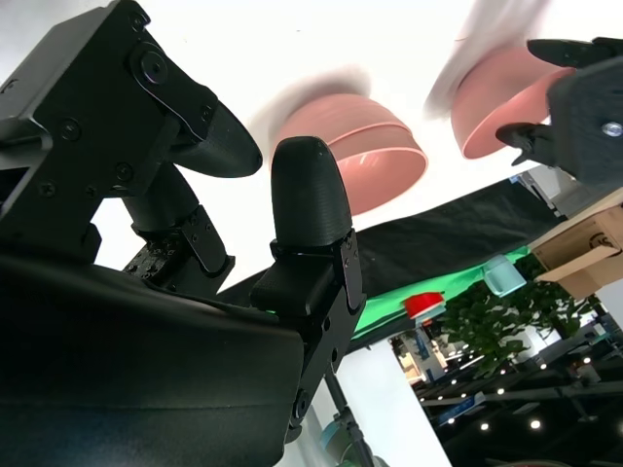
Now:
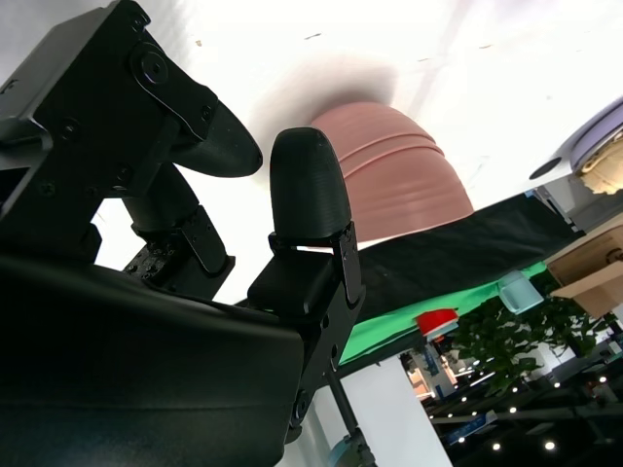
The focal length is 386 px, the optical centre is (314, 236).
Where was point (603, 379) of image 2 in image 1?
[587, 360]
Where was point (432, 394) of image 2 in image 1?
[423, 378]
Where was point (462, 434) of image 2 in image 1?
[452, 415]
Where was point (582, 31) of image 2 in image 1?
[555, 24]
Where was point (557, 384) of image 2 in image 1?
[543, 366]
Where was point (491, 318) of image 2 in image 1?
[479, 303]
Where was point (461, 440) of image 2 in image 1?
[451, 421]
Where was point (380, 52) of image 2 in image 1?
[359, 46]
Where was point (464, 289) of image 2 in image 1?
[451, 273]
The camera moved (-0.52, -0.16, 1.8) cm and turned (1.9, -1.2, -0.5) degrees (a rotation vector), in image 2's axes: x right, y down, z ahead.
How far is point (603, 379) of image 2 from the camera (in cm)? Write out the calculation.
Same point in image 1: (587, 360)
Lens distortion: small
Corrected for the turn = (587, 360) rotated by (-1.9, 1.2, 0.5) degrees = (601, 379)
Parallax in x = 601 - 603 = -2 px, too small to triangulate
Depth ≈ 454.3 cm
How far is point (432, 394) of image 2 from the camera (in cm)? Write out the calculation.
Same point in image 1: (423, 378)
Lens distortion: small
Corrected for the turn = (423, 378) rotated by (-1.9, 1.2, 0.5) degrees = (432, 395)
Parallax in y = 395 - 394 = 1 px, too small to triangulate
Depth ≈ 577.6 cm
